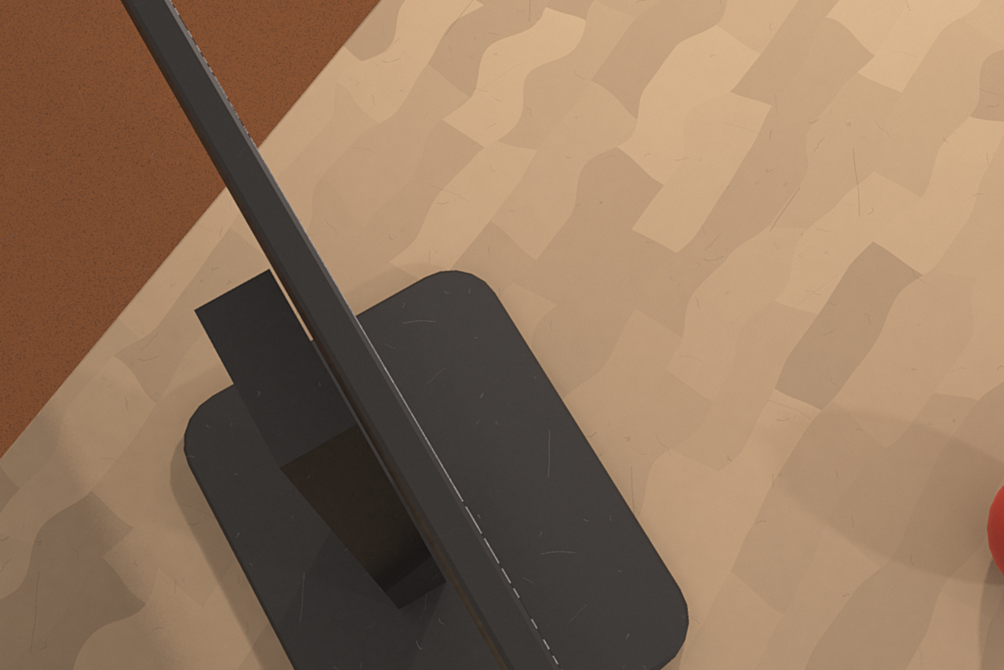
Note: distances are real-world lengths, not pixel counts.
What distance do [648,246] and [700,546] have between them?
0.153 meters

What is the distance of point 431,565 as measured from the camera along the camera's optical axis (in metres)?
0.610

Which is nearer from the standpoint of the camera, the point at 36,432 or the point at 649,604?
the point at 649,604

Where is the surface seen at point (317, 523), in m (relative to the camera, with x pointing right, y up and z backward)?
(-0.087, -0.088, -0.669)

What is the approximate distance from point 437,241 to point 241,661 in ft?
0.741

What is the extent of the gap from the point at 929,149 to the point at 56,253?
1.204 m

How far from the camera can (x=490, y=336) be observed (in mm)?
694

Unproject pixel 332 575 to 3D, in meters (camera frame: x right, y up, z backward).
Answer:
(-0.079, -0.111, -0.660)

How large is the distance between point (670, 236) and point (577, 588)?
7.26 inches

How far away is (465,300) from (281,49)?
3.694 ft

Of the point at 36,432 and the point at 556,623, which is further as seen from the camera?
the point at 36,432

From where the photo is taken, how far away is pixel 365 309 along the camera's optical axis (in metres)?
0.713

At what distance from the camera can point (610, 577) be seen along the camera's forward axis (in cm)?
65.3

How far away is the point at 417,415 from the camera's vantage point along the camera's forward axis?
683 millimetres

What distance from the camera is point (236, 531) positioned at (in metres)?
0.670

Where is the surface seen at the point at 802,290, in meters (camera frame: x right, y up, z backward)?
(0.148, 0.022, -0.704)

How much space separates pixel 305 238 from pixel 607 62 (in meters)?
0.494

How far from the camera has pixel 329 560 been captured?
0.663 metres

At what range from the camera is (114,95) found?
174.0 centimetres

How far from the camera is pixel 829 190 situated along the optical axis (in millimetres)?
720
